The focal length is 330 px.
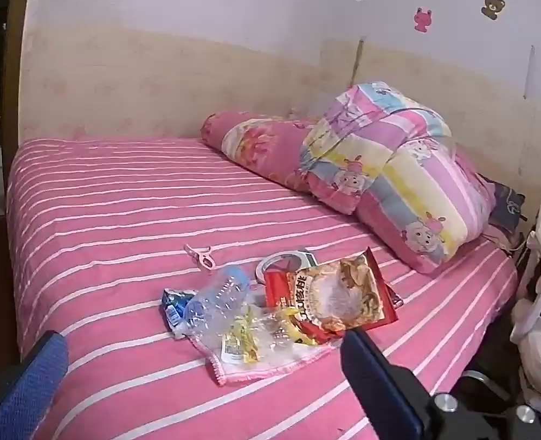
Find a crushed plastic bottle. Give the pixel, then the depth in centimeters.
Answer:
[217, 300], 49.3 centimeters

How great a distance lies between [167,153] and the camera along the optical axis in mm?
1306

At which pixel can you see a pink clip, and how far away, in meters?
(201, 255), 0.637 meters

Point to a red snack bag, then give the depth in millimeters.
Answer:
(331, 300), 539 millimeters

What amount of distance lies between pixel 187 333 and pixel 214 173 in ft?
2.66

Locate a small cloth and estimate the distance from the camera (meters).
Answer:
(261, 363), 0.414 meters

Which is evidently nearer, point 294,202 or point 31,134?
point 294,202

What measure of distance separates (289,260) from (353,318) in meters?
0.21

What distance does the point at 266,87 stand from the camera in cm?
222.2

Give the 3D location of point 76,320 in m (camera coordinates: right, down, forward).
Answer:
(-0.282, 0.149, 0.416)

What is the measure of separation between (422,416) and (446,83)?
7.263ft

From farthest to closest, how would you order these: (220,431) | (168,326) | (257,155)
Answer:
(257,155), (168,326), (220,431)

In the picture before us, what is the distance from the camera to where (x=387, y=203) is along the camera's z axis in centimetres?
91.0

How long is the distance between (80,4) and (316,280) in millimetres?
1651

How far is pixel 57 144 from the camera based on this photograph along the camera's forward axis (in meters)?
1.11

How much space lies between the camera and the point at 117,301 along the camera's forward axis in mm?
463

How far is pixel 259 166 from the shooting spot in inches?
49.48

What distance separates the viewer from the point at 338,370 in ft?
1.53

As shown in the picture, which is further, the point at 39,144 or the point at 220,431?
the point at 39,144

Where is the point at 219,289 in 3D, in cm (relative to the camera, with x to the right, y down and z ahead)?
(-7.8, 10.7, 50.5)

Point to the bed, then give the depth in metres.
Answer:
(125,211), 0.747 metres

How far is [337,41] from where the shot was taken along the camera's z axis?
229.1 centimetres
